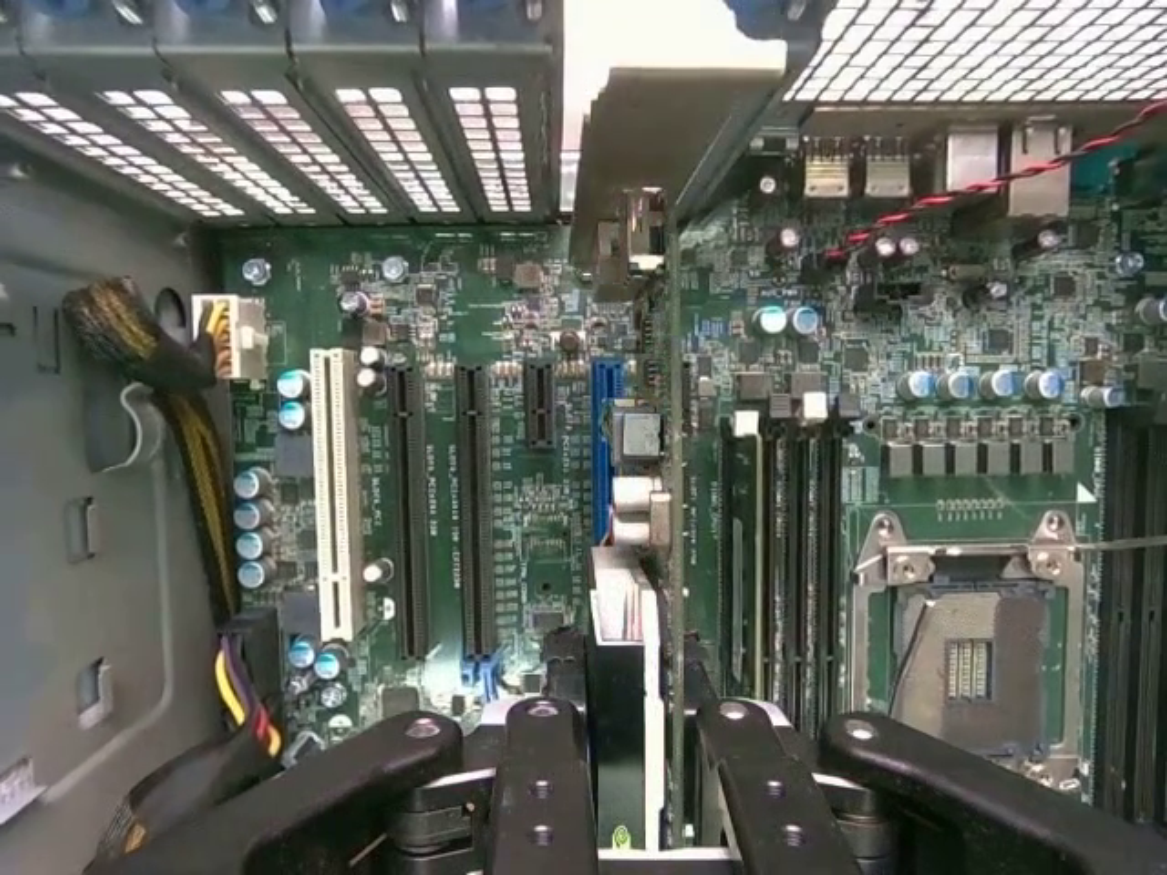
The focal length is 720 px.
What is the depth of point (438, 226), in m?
0.216
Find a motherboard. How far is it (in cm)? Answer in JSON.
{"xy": [898, 401], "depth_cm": 22.4}
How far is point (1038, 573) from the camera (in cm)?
22.3
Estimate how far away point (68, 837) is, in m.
0.154
